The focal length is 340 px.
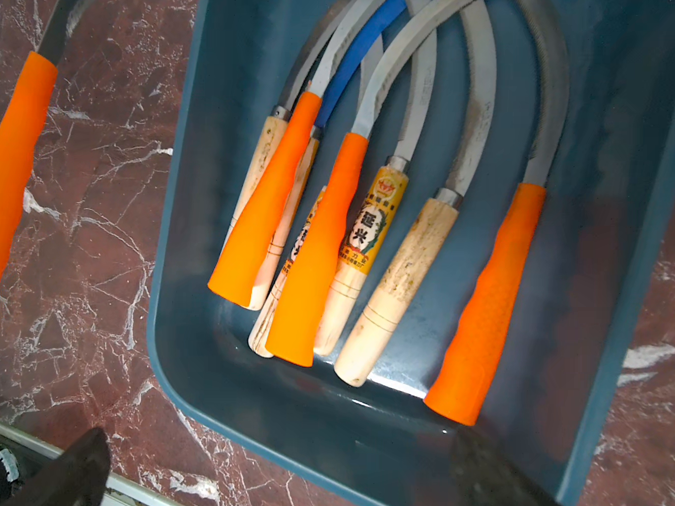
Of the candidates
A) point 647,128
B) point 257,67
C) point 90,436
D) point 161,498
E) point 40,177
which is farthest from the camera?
point 40,177

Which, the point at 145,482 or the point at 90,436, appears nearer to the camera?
the point at 90,436

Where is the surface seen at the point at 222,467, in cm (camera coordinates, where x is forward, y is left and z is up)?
(28.9, 10.2, -17.6)

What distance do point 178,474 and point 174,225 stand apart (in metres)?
0.227

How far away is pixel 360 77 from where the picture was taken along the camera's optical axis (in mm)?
256

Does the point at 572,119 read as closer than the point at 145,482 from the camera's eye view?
Yes

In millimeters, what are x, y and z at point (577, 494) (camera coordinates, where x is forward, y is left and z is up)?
(175, -103, -100)

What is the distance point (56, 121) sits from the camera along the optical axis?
32.3 cm

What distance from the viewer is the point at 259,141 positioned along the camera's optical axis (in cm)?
25.6

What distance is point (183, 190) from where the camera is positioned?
0.221 m

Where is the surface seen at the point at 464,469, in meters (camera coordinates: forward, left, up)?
(0.098, -0.032, -0.053)

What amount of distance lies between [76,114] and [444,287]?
1.265 feet

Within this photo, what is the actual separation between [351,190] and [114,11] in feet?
1.011

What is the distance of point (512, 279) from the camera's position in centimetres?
23.2

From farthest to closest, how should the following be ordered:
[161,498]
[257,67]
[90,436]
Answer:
[161,498], [257,67], [90,436]

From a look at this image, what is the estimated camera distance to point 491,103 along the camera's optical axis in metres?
0.235

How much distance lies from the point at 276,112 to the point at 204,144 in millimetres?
60

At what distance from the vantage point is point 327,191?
0.231 m

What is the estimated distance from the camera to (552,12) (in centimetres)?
23.7

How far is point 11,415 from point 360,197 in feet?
1.508

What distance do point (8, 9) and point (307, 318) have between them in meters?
0.491

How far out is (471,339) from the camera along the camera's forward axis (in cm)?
23.4

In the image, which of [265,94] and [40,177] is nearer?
[265,94]
